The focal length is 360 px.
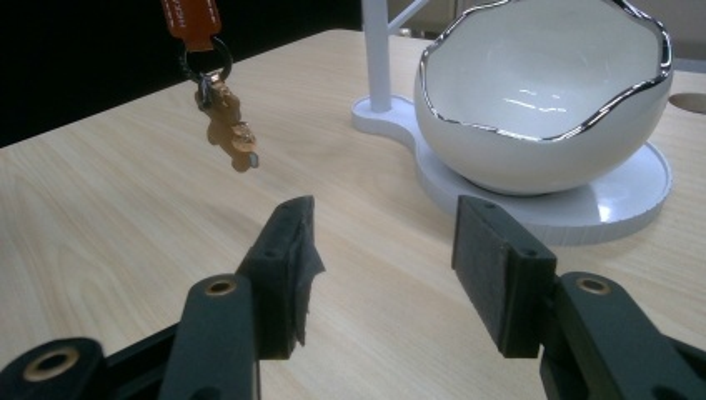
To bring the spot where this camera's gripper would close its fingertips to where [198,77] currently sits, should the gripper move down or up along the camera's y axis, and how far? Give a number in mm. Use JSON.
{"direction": "up", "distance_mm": 74}

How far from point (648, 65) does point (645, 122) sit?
0.04 meters

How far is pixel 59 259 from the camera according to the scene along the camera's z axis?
24.1 centimetres

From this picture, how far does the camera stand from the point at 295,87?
1.467 ft

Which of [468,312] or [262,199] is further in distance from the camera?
[262,199]

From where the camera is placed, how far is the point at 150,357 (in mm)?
62

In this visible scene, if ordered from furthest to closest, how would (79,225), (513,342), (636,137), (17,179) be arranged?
(17,179) > (79,225) > (636,137) > (513,342)

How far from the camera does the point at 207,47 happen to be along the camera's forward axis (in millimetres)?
189

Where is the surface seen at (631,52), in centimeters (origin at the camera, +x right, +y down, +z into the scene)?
(15.8, -8.3, 20.3)

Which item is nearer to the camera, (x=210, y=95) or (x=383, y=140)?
(x=210, y=95)

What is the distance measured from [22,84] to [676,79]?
81.7 cm

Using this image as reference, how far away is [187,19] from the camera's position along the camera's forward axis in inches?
7.10

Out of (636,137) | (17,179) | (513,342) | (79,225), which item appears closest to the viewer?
(513,342)

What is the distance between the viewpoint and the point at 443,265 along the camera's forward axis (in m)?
0.21

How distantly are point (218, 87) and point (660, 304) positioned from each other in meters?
0.25

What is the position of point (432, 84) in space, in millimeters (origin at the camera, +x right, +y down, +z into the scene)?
(52, -75, 234)

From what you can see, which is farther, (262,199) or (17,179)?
(17,179)

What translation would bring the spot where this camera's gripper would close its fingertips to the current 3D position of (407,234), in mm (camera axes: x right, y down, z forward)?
(26, 15, 117)

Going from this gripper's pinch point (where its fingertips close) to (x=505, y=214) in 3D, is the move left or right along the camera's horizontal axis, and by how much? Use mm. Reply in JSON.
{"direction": "right", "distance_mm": 28}

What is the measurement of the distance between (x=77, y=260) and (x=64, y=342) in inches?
9.07

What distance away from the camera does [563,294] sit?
0.216 feet

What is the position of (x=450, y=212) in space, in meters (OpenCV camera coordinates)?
(0.065, 0.008, 0.239)

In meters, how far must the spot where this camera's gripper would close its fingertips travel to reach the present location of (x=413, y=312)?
0.09

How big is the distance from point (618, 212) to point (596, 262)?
3.6 cm

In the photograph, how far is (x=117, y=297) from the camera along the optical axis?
0.21 meters

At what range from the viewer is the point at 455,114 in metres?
0.25

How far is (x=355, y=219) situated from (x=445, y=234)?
0.196 ft
